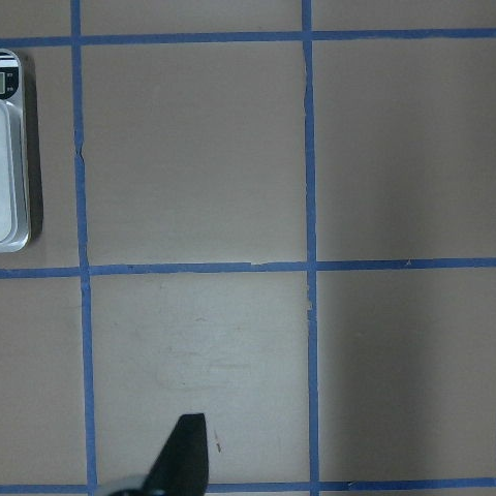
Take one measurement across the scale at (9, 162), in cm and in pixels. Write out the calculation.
True size ≈ 20.0 cm
Edges: (9, 51), (9, 251)
Size in the image = 251 - 51 = 200 px
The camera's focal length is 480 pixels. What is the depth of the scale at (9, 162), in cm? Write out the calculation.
Distance from the camera = focal length * true size / size in the image = 480 * 20.0 / 200 = 48.0 cm
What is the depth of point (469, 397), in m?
0.51
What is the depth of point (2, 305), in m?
0.51
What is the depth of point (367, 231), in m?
0.51
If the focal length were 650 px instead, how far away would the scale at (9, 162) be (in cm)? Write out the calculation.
Distance from the camera = focal length * true size / size in the image = 650 * 20.0 / 200 = 65.0 cm
